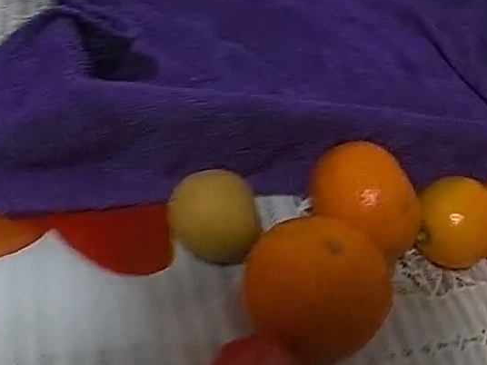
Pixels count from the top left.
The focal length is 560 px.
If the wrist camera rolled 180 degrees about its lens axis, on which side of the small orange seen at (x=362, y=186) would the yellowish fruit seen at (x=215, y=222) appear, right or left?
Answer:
right
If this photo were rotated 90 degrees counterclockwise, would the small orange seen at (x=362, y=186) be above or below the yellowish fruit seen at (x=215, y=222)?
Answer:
above
